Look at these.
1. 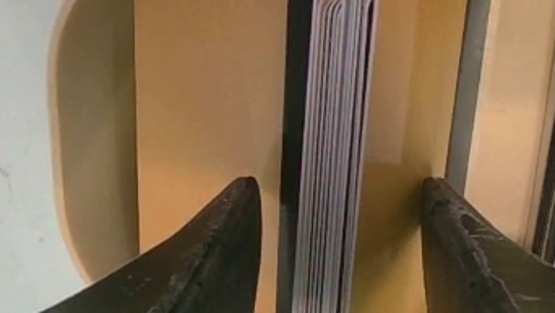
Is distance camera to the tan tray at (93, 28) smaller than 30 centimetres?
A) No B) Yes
B)
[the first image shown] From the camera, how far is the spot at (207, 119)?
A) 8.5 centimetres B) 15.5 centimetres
B)
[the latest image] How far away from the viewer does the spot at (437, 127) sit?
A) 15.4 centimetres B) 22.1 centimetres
A)
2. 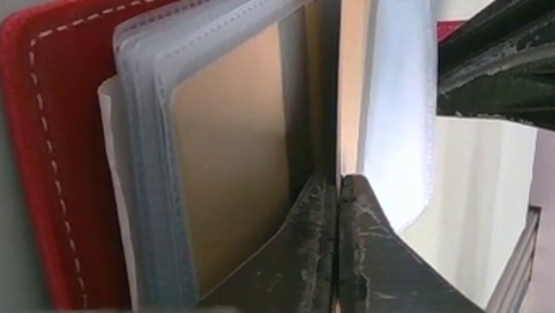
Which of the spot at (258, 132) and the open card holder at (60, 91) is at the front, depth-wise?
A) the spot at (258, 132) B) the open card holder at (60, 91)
B)
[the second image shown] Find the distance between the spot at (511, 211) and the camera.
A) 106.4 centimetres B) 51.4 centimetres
B)
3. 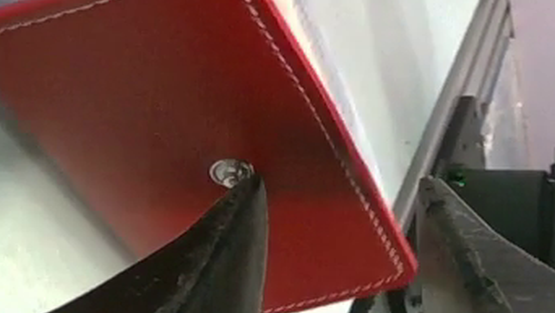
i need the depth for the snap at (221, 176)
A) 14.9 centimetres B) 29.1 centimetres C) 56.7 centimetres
A)
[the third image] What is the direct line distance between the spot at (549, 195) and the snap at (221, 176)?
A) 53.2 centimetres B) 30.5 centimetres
B)
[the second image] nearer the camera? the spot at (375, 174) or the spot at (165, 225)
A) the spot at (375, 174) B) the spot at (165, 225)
B)
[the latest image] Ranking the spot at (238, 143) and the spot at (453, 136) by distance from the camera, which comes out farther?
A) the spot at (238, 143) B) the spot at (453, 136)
B)
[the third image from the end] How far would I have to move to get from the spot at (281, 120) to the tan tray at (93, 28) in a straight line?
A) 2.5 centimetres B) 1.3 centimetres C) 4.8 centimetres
C)
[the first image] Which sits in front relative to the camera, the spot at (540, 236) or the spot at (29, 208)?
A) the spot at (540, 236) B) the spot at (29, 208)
A)
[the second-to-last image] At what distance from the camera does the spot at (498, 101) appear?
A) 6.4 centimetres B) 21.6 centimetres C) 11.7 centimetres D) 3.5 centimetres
B)
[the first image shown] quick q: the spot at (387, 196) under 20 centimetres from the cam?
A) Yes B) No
A)
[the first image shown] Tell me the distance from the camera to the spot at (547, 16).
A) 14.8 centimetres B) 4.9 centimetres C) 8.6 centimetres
A)
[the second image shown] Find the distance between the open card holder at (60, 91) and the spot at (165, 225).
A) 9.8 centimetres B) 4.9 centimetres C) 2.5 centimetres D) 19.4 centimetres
C)
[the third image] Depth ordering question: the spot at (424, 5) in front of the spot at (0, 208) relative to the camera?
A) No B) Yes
A)
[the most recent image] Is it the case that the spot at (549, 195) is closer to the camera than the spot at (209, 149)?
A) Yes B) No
B)
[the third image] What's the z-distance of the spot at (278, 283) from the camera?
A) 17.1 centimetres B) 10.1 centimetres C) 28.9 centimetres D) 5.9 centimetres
A)
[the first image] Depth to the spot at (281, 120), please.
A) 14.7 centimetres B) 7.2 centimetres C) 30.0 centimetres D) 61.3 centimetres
A)
